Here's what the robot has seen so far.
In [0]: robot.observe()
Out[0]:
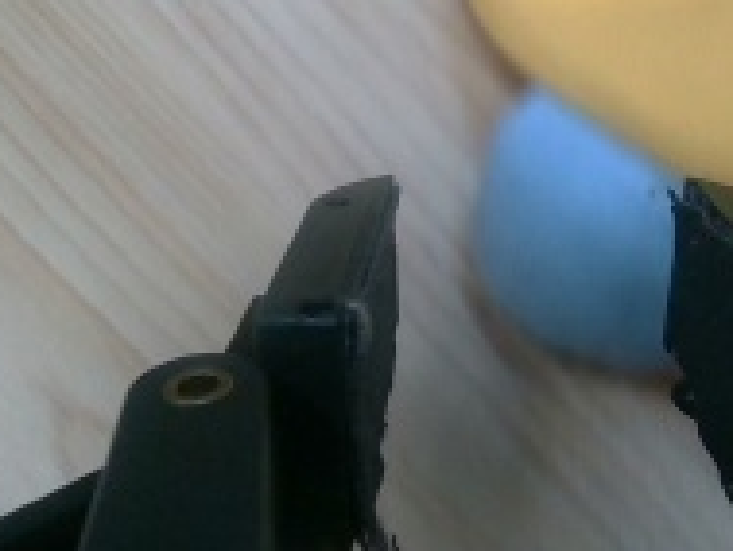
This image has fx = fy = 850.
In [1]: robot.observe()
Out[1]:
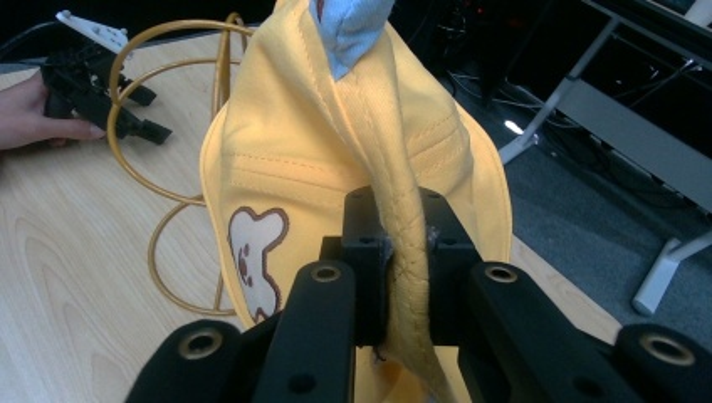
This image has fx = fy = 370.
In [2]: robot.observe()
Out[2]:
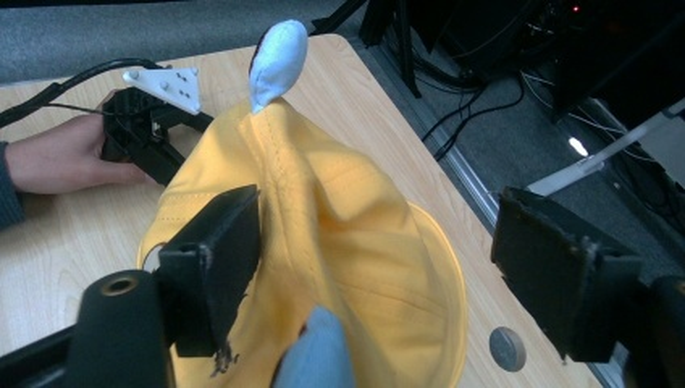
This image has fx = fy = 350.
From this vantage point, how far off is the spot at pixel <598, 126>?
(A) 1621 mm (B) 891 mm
(A) 1621 mm

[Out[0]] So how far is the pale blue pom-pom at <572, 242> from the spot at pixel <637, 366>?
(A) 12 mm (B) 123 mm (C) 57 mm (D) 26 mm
(D) 26 mm

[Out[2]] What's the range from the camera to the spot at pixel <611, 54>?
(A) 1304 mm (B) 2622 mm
(A) 1304 mm

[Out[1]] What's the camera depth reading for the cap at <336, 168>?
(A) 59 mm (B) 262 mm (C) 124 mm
(C) 124 mm

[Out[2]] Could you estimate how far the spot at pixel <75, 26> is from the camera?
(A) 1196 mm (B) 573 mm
(A) 1196 mm

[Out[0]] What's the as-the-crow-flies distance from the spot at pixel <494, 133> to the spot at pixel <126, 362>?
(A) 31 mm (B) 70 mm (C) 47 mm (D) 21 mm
(B) 70 mm

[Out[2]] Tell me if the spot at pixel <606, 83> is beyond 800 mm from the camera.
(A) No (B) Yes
(B) Yes

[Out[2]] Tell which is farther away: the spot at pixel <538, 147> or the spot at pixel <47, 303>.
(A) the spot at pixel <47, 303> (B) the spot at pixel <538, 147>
(B) the spot at pixel <538, 147>

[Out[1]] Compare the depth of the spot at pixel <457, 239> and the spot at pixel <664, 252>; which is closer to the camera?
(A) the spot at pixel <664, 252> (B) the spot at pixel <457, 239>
(B) the spot at pixel <457, 239>

